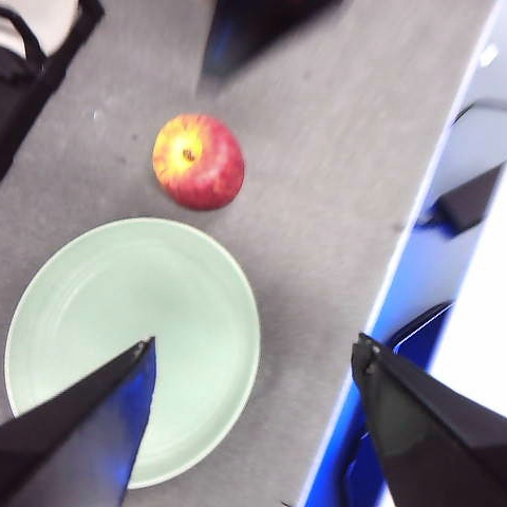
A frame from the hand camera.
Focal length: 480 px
Q1. What about the green plate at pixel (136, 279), within 500 millimeters of the jaw tips? Write 1 for yes and 0 for no.
A1. 1

Q2. In the wrist camera, up or down from the end effector centerline, how far is the apple? In millimeters, please. No need to be exact. Number only. Positive means down.
A2. -12

Q3. How much do the fingers need to go left or right to get in line with the apple? In millimeters, please. No need to be exact. Number only. Count right as positive.
A3. -43

Q4. Estimate how much forward motion is left before the fingertips draw level with the apple. In millimeters, please. No need to be exact. Number only.
A4. 244

